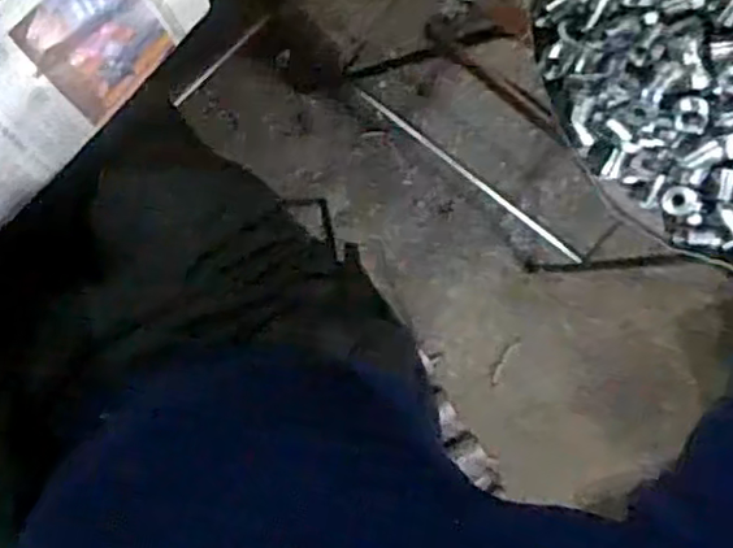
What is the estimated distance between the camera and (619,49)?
60.6cm

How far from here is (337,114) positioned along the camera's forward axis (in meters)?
1.264

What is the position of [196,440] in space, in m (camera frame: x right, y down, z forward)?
(-0.117, 0.115, 0.525)

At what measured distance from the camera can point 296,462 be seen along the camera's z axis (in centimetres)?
52.8

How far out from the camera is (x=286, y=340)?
1.885 ft

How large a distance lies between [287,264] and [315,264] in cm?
2.2

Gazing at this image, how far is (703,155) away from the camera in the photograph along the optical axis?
630 millimetres

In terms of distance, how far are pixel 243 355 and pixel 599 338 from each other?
90.4 cm

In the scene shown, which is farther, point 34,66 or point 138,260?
point 138,260

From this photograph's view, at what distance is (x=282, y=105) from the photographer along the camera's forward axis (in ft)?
4.121

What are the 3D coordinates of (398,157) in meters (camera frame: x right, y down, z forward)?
(0.036, -0.181, 1.284)

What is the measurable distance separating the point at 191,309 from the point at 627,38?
0.353m

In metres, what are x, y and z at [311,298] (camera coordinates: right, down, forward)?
(-0.045, 0.018, 0.595)

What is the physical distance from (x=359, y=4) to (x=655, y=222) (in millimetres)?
717

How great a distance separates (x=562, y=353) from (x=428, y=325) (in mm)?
208

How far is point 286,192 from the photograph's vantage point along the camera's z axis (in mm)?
1307

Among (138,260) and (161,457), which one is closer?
(161,457)

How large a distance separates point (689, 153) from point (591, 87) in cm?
8.0

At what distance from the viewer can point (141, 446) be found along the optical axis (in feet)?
1.678

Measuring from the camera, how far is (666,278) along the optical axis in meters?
1.333
